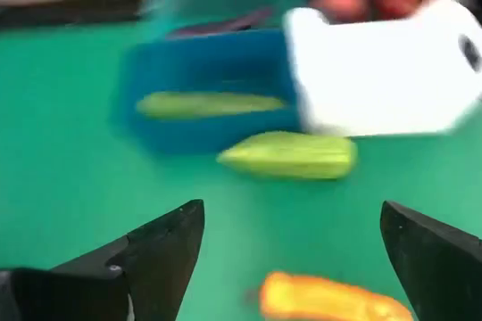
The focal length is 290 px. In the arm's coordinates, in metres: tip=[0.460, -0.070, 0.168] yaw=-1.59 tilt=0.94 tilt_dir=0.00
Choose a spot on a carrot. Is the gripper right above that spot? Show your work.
Carrot: pixel (323, 299)
Going straight down, the gripper lands at: (287, 285)
Error right in the image ≈ 0.026 m
Error up in the image ≈ -0.009 m
Image right, in the arm's axes = (cos(yaw), sin(yaw)) = (cos(-1.59), sin(-1.59)) = (-0.019, -1.000)
Image up, in the arm's axes = (-sin(yaw), cos(yaw)) = (1.000, -0.019)
Move = error right · image right + error up · image up = 0.026 · (-0.019, -1.000) + (-0.009) · (1.000, -0.019) = (-0.009, -0.026) m
Goal = tip + move = (0.460, -0.070) + (-0.009, -0.026) = (0.451, -0.096) m
Distance to move = √((-0.009)² + (-0.026)²) = 0.028 m
Lined up (within 0.02 m)? 0.028 ≥ 0.02, so no
